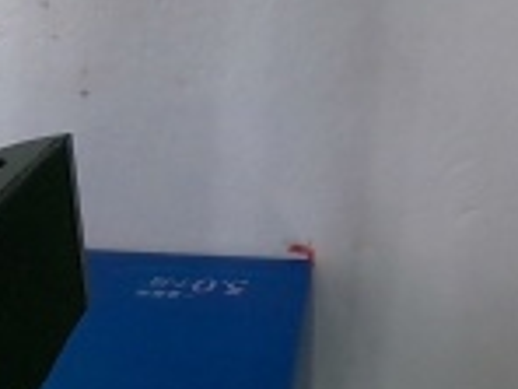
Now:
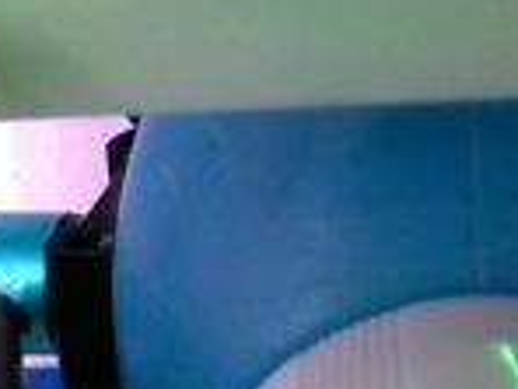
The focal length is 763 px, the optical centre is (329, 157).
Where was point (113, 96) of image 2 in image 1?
moved
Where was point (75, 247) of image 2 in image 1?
on the gripper
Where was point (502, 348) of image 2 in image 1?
out of view
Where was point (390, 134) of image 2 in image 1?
out of view
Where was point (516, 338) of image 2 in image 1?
out of view
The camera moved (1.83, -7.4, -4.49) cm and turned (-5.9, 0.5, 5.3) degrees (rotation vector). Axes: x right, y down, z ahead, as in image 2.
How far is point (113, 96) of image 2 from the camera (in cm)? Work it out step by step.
Same point in image 1: it moved, so can't triangulate
Estimated depth ≈ 4.7 cm
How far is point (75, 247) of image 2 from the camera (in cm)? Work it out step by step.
Same point in image 1: it moves with the camera, so can't triangulate
Estimated depth ≈ 8.6 cm
